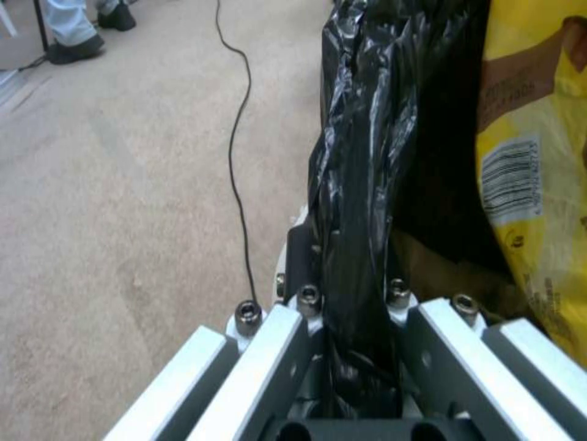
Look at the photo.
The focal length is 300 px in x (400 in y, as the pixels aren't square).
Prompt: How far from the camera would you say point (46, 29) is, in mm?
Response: Depth: 1208 millimetres.

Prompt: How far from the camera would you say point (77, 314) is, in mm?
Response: Depth: 538 millimetres.

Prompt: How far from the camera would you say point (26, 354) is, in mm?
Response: Depth: 502 millimetres.

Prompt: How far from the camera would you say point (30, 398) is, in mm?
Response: Depth: 460 millimetres.

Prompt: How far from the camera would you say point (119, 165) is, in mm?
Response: Depth: 780 millimetres.

